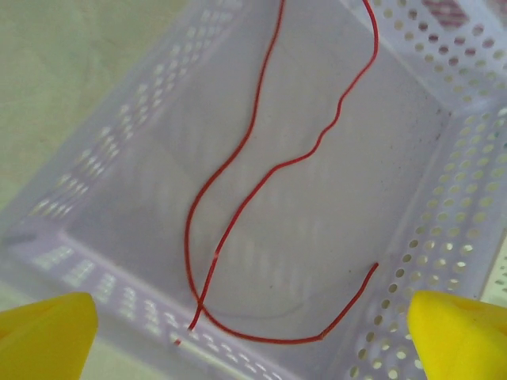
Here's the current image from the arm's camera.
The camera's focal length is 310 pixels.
Q: Checking: how far is the white perforated plastic basket at (402, 190) from my camera right now? No need to be exact. Write numbers in words.
A: thirty centimetres
Q: Where does the white perforated plastic basket at (402, 190) sit laterally compared with the fingertips? No need to be exact. Write numbers in words.
A: right by fifteen centimetres
